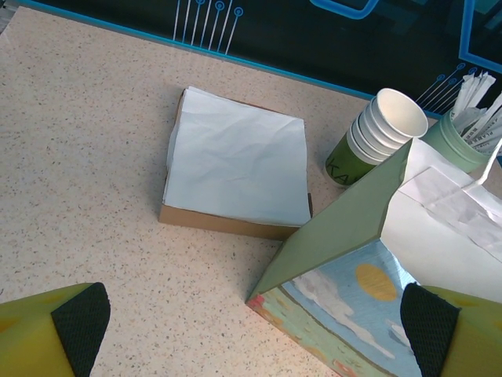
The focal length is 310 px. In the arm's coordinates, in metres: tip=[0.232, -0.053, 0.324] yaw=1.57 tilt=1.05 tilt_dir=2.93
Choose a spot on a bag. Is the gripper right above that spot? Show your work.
Bag: pixel (420, 223)
Spot straight below the gripper: (161, 351)
Error right in the picture ≈ 0.220 m
Error up in the picture ≈ 0.110 m
Picture right, in the arm's axes = (cos(yaw), sin(yaw)) = (cos(1.57), sin(1.57)) = (0.001, 1.000)
Picture up, in the arm's axes = (-sin(yaw), cos(yaw)) = (-1.000, 0.001)
Move = error right * picture right + error up * picture up = 0.220 * (0.001, 1.000) + 0.110 * (-1.000, 0.001) = (-0.110, 0.220) m
New position = tip + move = (0.232, -0.053) + (-0.110, 0.220) = (0.122, 0.167) m
Length of the move = sqrt((-0.110)^2 + 0.220^2) = 0.246 m
Lined up (within 0.02 m)? 0.246 >= 0.02, so no
